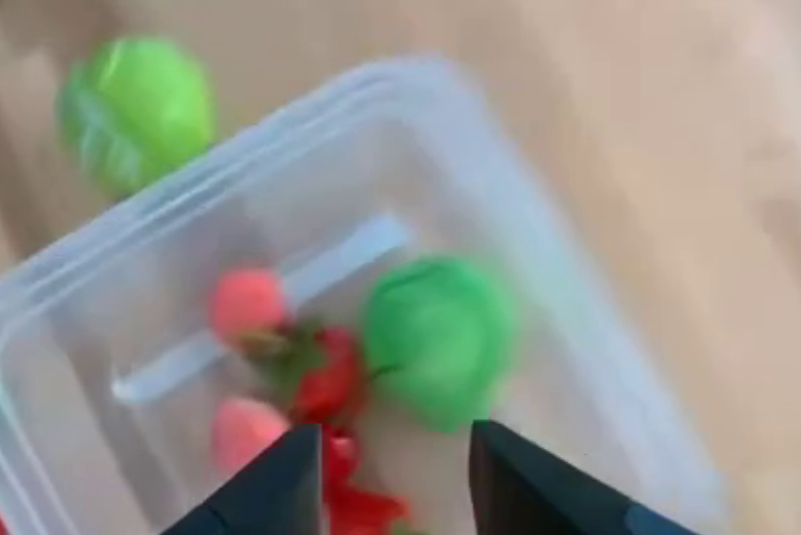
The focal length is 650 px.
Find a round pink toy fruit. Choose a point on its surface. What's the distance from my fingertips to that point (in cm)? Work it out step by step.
Where the fingertips would meet: pixel (404, 447), depth: about 10.9 cm
Round pink toy fruit: pixel (253, 424), depth: about 21.2 cm
Forward = object depth - fingertip depth = 21.2 - 10.9 = 10.3 cm
Right of the fingertips: about -3.9 cm
Down from the fingertips: about 1.0 cm
Distance = sqrt(forward^2 + right^2 + down^2) = sqrt(10.3^2 + (-3.9)^2 + 1.0^2) = 11.1 cm
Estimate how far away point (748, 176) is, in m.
0.245
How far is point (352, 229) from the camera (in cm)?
24.2
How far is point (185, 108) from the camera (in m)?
0.216
